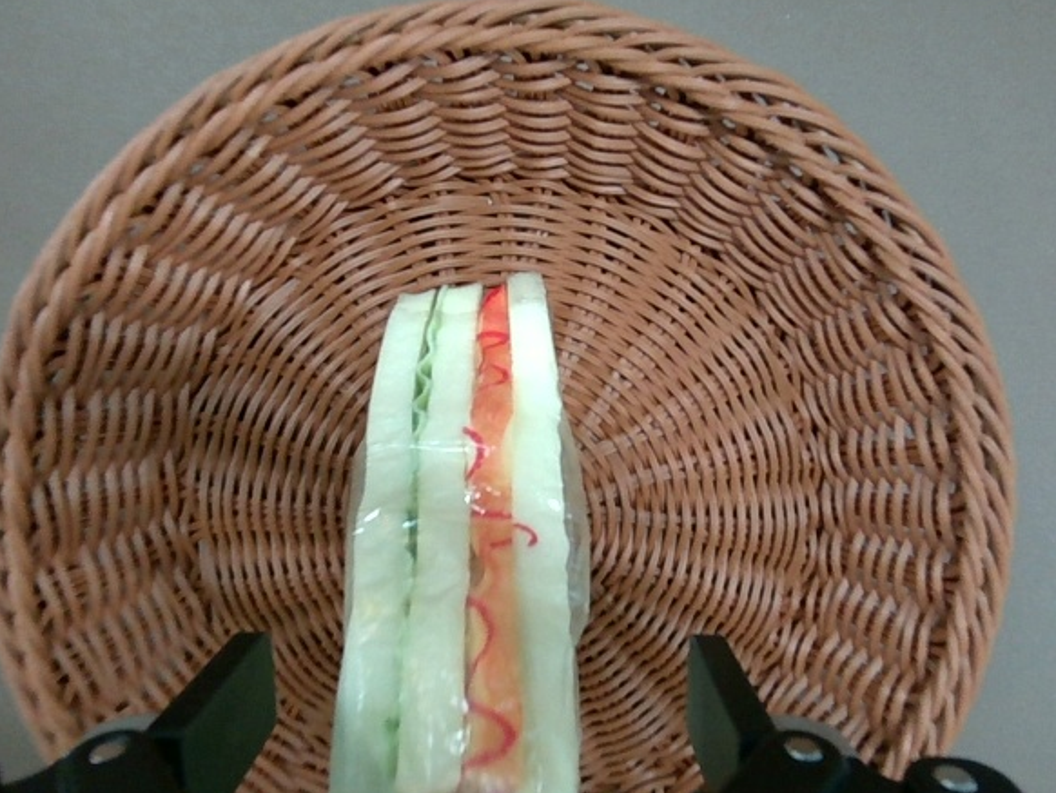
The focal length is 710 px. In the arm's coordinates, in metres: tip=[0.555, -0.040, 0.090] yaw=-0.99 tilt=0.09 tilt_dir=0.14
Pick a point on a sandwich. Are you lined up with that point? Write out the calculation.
Sandwich: at (470, 576)
Going straight down, the gripper lands at: (486, 646)
Offset right in the picture ≈ -0.002 m
Offset up in the picture ≈ 0.022 m
Picture right, in the arm's axes = (cos(yaw), sin(yaw)) = (cos(-0.99), sin(-0.99)) = (0.549, -0.836)
Picture up, in the arm's axes = (-sin(yaw), cos(yaw)) = (0.836, 0.549)
Move = offset right × picture right + offset up × picture up = -0.002 × (0.549, -0.836) + 0.022 × (0.836, 0.549) = (0.017, 0.014) m
New position = tip + move = (0.555, -0.040) + (0.017, 0.014) = (0.572, -0.026) m
Length of the move = √(0.017² + 0.014²) = 0.022 m
Lined up (within 0.02 m)? 0.022 ≥ 0.02, so no
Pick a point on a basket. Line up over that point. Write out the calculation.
Basket: at (786, 340)
Going straight down, the gripper lands at: (486, 646)
Offset right in the picture ≈ 0.101 m
Offset up in the picture ≈ 0.071 m
Picture right, in the arm's axes = (cos(yaw), sin(yaw)) = (cos(-0.99), sin(-0.99)) = (0.549, -0.836)
Picture up, in the arm's axes = (-sin(yaw), cos(yaw)) = (0.836, 0.549)
Move = offset right × picture right + offset up × picture up = 0.101 × (0.549, -0.836) + 0.071 × (0.836, 0.549) = (0.115, -0.045) m
New position = tip + move = (0.555, -0.040) + (0.115, -0.045) = (0.670, -0.085) m
Length of the move = √(0.115² + (-0.045)²) = 0.123 m
Lined up already (within 0.02 m)? 0.123 ≥ 0.02, so no
